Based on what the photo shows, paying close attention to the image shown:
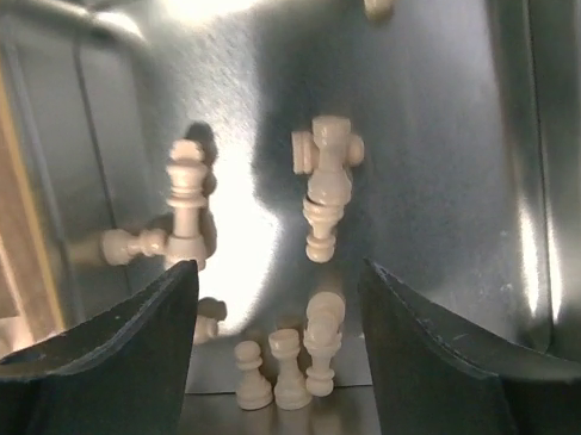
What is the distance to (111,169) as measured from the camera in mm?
204

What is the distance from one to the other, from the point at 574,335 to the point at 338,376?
93mm

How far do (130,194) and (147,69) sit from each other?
0.054m

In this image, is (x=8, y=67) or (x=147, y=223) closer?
(x=8, y=67)

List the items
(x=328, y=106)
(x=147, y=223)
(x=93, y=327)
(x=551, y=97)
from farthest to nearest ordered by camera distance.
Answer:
(x=147, y=223) > (x=328, y=106) > (x=551, y=97) > (x=93, y=327)

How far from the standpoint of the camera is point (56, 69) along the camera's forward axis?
0.181m

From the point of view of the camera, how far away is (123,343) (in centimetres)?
8.2

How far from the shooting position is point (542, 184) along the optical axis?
0.178 m

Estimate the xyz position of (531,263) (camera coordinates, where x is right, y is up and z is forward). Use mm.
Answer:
(95, -18, 185)

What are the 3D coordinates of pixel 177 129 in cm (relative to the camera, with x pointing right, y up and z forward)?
(-4.8, 3.8, 19.7)

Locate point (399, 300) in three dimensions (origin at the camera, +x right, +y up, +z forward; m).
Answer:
(0.024, -0.019, 0.105)

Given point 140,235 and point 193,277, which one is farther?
point 140,235

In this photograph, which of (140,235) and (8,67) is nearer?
(8,67)

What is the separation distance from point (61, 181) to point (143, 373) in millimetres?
111

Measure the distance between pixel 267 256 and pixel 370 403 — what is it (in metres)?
0.075

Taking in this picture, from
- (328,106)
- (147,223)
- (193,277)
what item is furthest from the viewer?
(147,223)

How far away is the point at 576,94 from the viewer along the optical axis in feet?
0.441

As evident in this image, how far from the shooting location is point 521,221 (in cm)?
18.3

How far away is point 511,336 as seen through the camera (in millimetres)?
191

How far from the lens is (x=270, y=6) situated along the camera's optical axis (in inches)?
7.14

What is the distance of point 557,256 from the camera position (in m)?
0.178

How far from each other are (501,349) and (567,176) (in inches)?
4.05

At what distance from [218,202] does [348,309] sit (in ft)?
0.238
